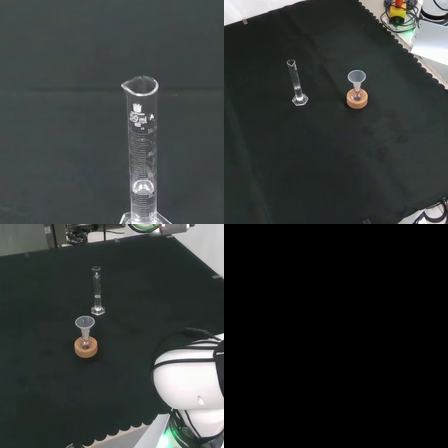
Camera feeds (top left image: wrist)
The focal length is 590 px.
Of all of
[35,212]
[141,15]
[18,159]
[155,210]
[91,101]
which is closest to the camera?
[155,210]

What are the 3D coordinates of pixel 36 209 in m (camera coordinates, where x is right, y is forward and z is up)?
(-0.082, 0.650, -0.106)

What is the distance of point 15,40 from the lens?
908mm

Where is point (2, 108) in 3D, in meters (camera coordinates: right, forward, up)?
(-0.143, 0.784, 0.005)

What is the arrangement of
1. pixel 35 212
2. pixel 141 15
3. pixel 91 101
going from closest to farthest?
pixel 35 212 → pixel 91 101 → pixel 141 15

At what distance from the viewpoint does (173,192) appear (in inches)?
25.91

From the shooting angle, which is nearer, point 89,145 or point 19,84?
point 89,145

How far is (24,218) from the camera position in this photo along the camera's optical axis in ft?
2.099

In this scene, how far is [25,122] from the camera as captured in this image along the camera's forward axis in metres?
0.761

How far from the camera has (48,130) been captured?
74.8cm

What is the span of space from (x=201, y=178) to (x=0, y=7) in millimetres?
491

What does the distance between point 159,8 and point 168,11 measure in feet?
0.051

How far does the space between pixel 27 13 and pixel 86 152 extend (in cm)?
34.3

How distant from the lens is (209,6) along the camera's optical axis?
0.971m

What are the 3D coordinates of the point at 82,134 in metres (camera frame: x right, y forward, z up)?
(-0.037, 0.739, -0.029)

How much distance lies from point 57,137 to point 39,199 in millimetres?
101

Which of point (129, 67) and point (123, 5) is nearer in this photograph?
point (129, 67)

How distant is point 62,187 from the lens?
26.48 inches

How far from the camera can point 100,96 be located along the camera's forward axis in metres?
0.796

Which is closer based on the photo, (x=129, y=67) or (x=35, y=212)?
(x=35, y=212)

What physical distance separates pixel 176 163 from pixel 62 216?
0.148m

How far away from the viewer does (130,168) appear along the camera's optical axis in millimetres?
548

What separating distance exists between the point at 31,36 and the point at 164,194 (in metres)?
0.378
